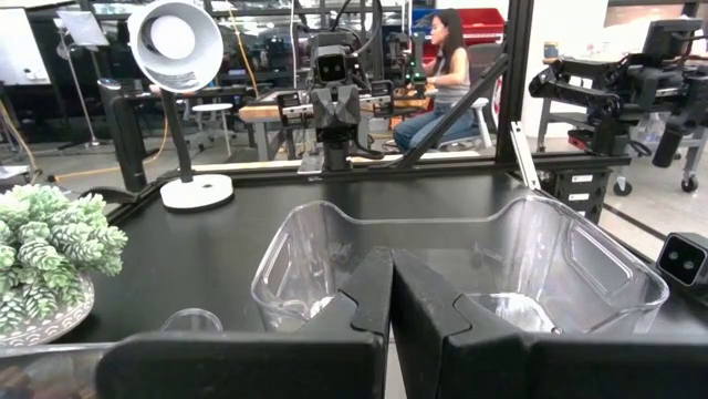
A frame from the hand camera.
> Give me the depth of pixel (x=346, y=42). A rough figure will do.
0.55 m.
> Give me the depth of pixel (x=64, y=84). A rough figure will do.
3.23 m.
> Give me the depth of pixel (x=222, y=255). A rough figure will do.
0.42 m.
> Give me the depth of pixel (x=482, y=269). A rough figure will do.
0.36 m.
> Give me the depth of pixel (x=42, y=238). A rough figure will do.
0.29 m.
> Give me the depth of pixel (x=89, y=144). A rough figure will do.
3.44 m.
